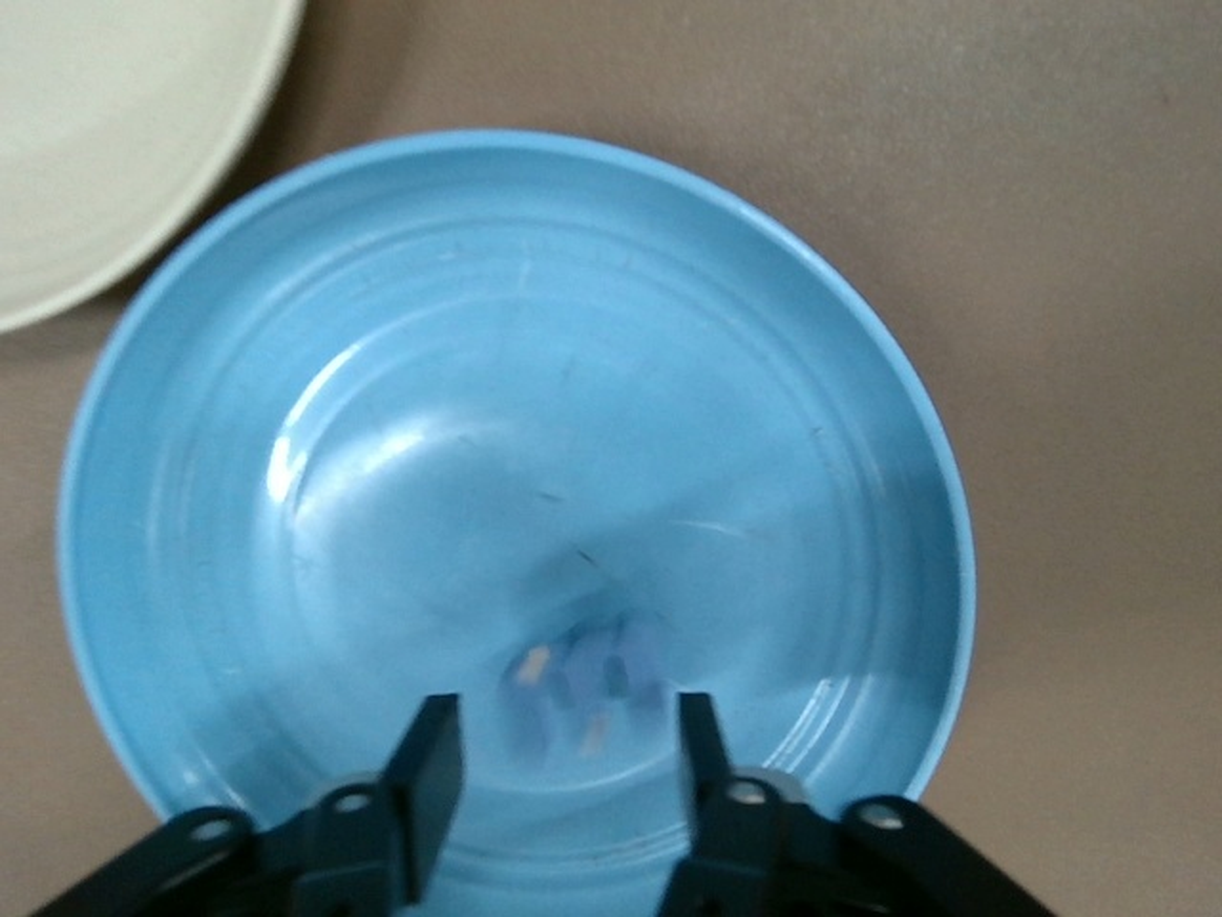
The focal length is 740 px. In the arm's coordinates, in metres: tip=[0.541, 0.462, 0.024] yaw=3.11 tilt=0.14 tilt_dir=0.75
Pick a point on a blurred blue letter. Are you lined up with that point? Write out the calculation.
Blurred blue letter: pixel (583, 694)
Going straight down, the gripper lands at: (579, 682)
Offset right in the image ≈ 0.000 m
Offset up in the image ≈ -0.004 m
Image right, in the arm's axes = (cos(yaw), sin(yaw)) = (cos(3.11), sin(3.11)) = (-1.000, 0.032)
Image up, in the arm's axes = (-sin(yaw), cos(yaw)) = (-0.032, -1.000)
Move = offset right × image right + offset up × image up = 0.000 × (-1.000, 0.032) + (-0.004) × (-0.032, -1.000) = (0.000, 0.004) m
Target = tip + move = (0.541, 0.462) + (0.000, 0.004) = (0.541, 0.466) m
Length of the move = √(0.000² + 0.004²) = 0.004 m
Lined up (within 0.02 m)? 0.004 < 0.02, so yes
